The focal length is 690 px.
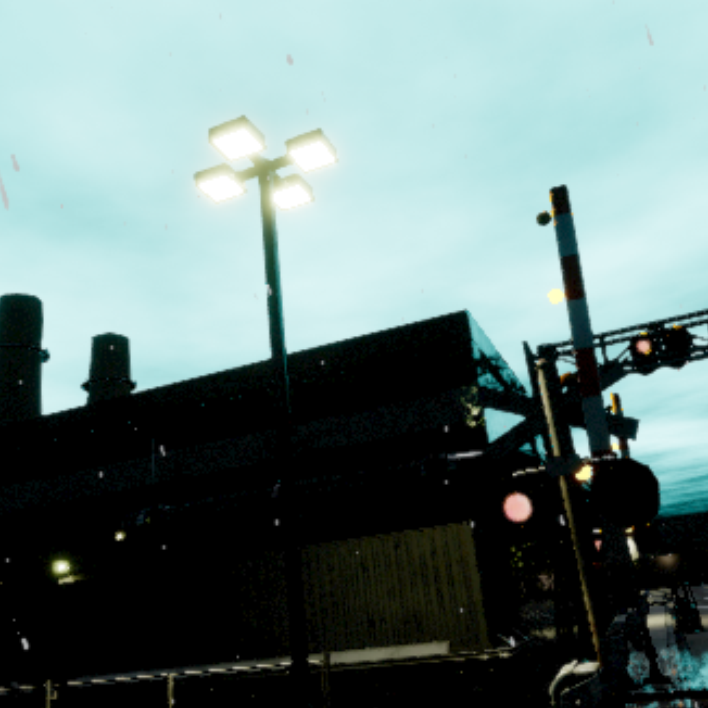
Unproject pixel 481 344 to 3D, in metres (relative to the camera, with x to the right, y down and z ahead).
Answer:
(4.21, -0.31, 22.75)

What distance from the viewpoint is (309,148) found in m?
11.4

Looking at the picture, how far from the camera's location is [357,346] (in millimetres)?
22953

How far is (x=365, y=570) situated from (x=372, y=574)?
179mm

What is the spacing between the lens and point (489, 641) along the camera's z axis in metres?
14.6

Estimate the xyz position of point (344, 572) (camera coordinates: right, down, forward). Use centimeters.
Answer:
(-20, 510, 1632)

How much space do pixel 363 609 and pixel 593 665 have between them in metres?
9.02

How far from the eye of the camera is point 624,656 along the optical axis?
721 cm

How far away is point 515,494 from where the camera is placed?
322 inches

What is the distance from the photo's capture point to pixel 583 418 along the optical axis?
27.9 ft

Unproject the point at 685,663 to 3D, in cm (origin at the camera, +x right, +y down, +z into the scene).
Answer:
(1059, 987, 2218)

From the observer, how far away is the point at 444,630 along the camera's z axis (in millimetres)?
15093

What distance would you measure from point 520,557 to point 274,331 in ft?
48.5

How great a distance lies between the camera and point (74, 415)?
2689 centimetres

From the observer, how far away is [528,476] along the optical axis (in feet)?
28.0

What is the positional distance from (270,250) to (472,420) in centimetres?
1136
